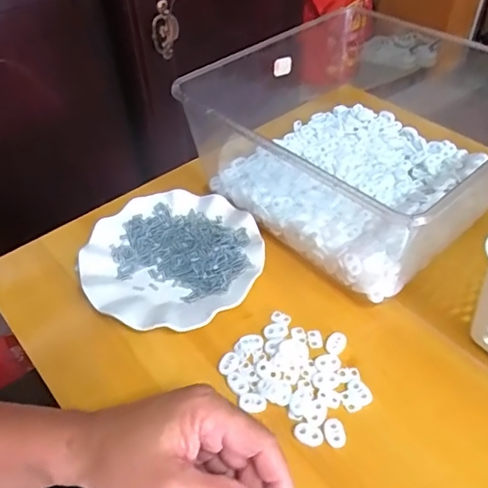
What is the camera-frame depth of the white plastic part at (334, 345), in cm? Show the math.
Edges: (336, 332), (336, 355)
Real span across the line of sight ~ 2.1 cm
Apparent span = 355 - 332 = 23 px
Focal length ~ 500 px
Depth = focal length * real span / apparent span = 500 * 2.1 / 23 = 45.7 cm
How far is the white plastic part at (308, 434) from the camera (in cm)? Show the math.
Edges: (293, 428), (323, 440)
Real span across the line of sight ~ 2.6 cm
Apparent span = sqrt((323 - 293)**2 + (440 - 428)**2) = 32 px
Depth = focal length * real span / apparent span = 500 * 2.6 / 32 = 40.6 cm
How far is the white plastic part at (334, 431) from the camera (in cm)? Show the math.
Edges: (334, 418), (334, 448)
Real span across the line of sight ~ 2.4 cm
Apparent span = 448 - 418 = 30 px
Depth = focal length * real span / apparent span = 500 * 2.4 / 30 = 40.0 cm
